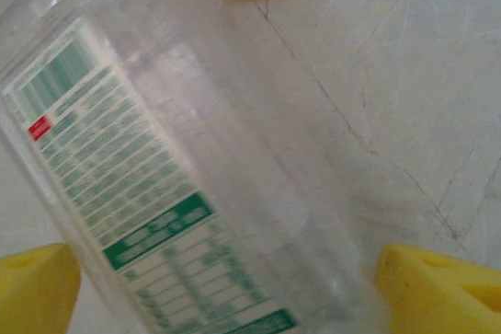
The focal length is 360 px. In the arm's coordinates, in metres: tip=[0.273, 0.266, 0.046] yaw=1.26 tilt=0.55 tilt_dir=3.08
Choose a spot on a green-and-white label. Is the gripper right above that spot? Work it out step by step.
Green-and-white label: pixel (164, 183)
Spot straight below the gripper: (228, 264)
Offset right in the image ≈ -0.007 m
Offset up in the image ≈ 0.023 m
Image right, in the arm's axes = (cos(yaw), sin(yaw)) = (cos(1.26), sin(1.26)) = (0.306, 0.952)
Image up, in the arm's axes = (-sin(yaw), cos(yaw)) = (-0.952, 0.306)
Move = offset right × image right + offset up × image up = -0.007 × (0.306, 0.952) + 0.023 × (-0.952, 0.306) = (-0.024, 0.000) m
Goal = tip + move = (0.273, 0.266) + (-0.024, 0.000) = (0.249, 0.266) m
Length of the move = √((-0.024)² + 0.000²) = 0.024 m
Lined up (within 0.02 m)? 0.024 ≥ 0.02, so no
